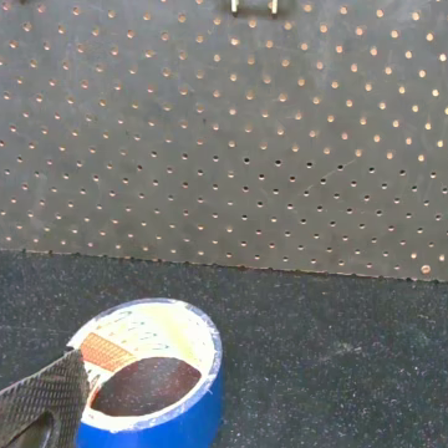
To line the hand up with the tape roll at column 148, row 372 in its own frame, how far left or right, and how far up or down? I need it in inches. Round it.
3in to the left, 6in down
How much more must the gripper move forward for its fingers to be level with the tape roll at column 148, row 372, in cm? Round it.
Roughly 12cm
